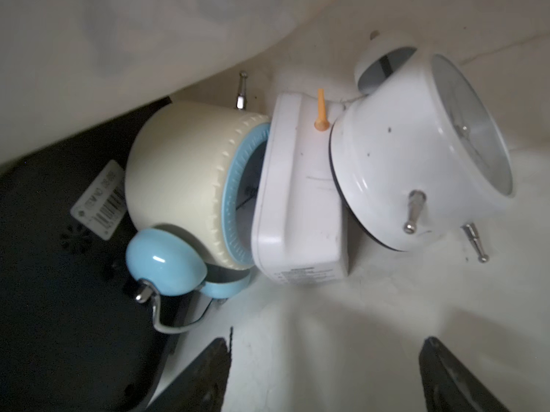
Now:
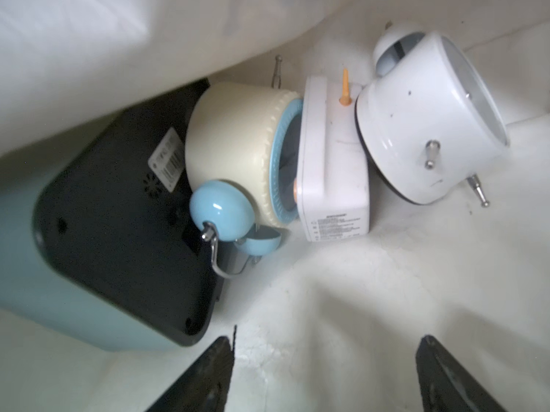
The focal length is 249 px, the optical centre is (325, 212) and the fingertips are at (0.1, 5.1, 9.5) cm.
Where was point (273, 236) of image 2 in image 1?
[238, 278]
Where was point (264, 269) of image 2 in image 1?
[229, 313]
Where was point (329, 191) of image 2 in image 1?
[291, 243]
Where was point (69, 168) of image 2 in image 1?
out of view
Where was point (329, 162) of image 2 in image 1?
[295, 206]
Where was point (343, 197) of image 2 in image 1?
[309, 249]
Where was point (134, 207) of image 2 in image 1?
[50, 269]
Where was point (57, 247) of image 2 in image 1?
out of view
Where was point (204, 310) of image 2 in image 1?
[152, 370]
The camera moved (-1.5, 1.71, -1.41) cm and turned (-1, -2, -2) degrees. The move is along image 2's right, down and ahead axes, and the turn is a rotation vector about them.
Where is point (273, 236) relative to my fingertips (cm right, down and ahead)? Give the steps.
Match in image 1: (238, 278)
Lens distortion: small, but non-square pixels can throw off triangulation
Depth ~ 16.2 cm
Right of the camera = (x - centre x) * depth / focal length = (273 - 325) * 16.2 / 249 = -3.4 cm
Down from the camera = (y - centre y) * depth / focal length = (236 - 212) * 16.2 / 249 = 1.6 cm
Offset = (right, down, depth) - fingertips = (-3.4, 1.6, 16.2) - (0.1, 5.1, 9.5) = (-3.5, -3.5, 6.7) cm
Would the fingertips close on that exact spot? no
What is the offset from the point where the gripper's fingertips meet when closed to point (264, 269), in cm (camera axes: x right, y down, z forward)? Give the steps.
Match in image 1: (229, 313)
Lens distortion: small
Without the rotation = (229, 313) rotated by (1, 2, 2) degrees = (236, 304)
Shift in y = 304 - 269 = 35 px
Pixels from centre = 304 - 212 = 92 px
Depth = (focal length * move down - pixels from centre * move ahead) / shift = (249 * 1.71 - 92 * (-1.41)) / 35 = (425.79 - (-129.72)) / 35 = 555.51 / 35 = 15.9 cm
Right of the camera ~ -3.9 cm
Down from the camera ~ 3.4 cm
Offset = (right, down, depth) - fingertips = (-3.9, 3.4, 15.9) - (0.1, 5.1, 9.5) = (-4.0, -1.7, 6.4) cm
Would the fingertips close on that exact spot? no
